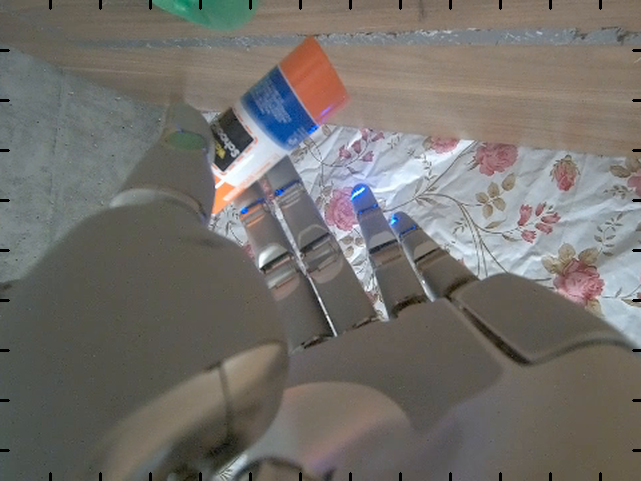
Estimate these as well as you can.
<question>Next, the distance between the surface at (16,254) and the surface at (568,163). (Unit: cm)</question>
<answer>Around 98.7 centimeters, point to point.</answer>
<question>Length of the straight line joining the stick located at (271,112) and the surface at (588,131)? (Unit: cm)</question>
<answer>They're about 41.1 centimeters apart.</answer>
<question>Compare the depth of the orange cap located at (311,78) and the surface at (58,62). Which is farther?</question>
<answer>The surface at (58,62) is more distant.</answer>
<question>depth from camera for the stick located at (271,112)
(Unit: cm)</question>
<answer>11.5 centimeters from the camera.</answer>
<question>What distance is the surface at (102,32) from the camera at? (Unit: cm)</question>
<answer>Depth: 43.4 centimeters.</answer>
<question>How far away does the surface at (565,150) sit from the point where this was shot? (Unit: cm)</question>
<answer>It's about 40.3 centimeters away.</answer>
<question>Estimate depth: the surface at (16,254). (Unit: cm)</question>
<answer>It's 65.5 centimeters away.</answer>
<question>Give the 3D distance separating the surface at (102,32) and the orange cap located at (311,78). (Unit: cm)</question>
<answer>About 46.9 centimeters, straight-line.</answer>
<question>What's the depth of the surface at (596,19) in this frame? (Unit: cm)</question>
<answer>Roughly 18.0 centimeters from the viewpoint.</answer>
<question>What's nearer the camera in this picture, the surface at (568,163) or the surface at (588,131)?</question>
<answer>Pretty sure it's the surface at (588,131).</answer>
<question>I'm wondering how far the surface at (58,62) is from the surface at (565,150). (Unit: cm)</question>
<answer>Around 89.3 centimeters, point to point.</answer>
